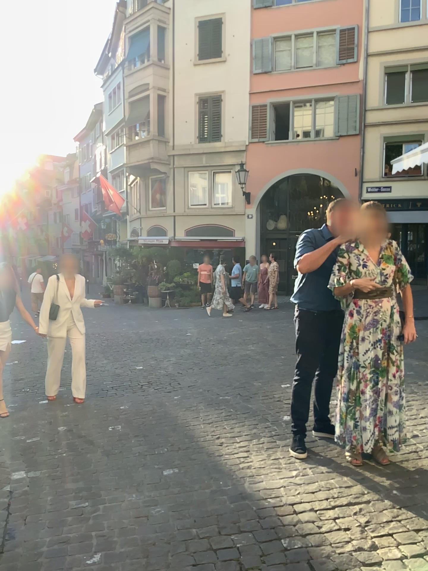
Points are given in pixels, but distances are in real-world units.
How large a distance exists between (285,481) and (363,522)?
1.95 feet

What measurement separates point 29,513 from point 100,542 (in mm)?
579

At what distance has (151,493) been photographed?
9.51 ft

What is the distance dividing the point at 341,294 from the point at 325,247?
341mm

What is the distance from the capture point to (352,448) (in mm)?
3215

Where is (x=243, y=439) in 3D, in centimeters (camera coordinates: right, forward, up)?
(24, 373, -126)

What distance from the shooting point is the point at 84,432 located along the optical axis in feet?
13.2

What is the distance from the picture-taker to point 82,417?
14.7ft

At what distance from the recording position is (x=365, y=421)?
321 centimetres

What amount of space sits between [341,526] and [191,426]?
184 cm

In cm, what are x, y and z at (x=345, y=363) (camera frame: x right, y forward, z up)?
(91, 324, -58)

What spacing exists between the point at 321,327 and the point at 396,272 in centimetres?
66

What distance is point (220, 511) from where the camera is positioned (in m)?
2.66

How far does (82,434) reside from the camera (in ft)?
13.0

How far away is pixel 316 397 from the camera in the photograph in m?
3.69

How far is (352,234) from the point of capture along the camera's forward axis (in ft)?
10.7

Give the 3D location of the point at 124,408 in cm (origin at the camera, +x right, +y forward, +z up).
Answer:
(-87, 469, -128)
